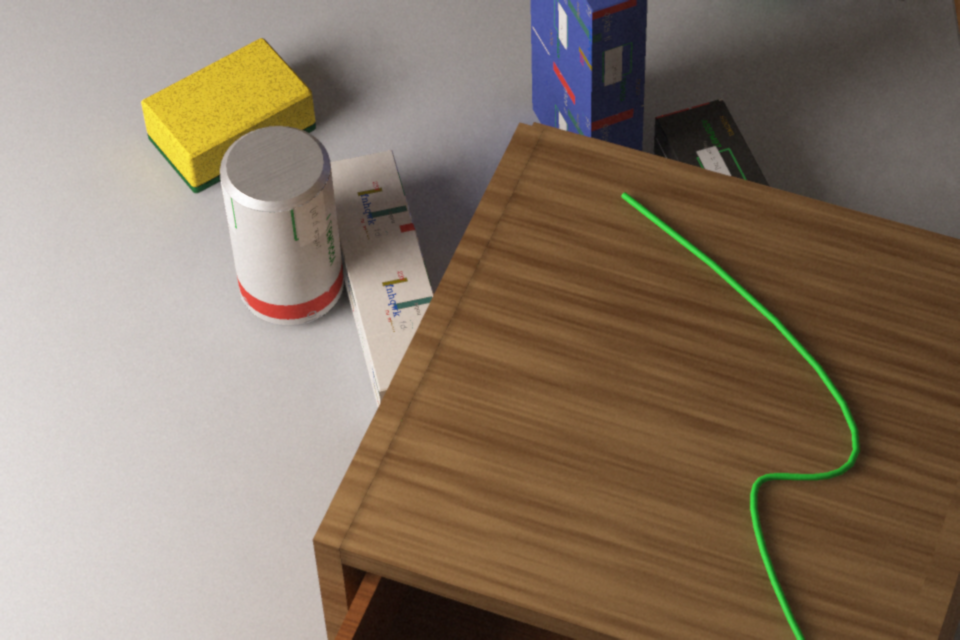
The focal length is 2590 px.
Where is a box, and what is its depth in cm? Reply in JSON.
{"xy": [380, 261], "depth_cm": 160.4}
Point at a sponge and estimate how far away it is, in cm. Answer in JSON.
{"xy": [225, 110], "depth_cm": 167.9}
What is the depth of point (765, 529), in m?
1.296
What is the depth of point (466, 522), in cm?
130.3
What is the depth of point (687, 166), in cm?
143.7
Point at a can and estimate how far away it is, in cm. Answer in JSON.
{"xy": [283, 224], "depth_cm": 153.7}
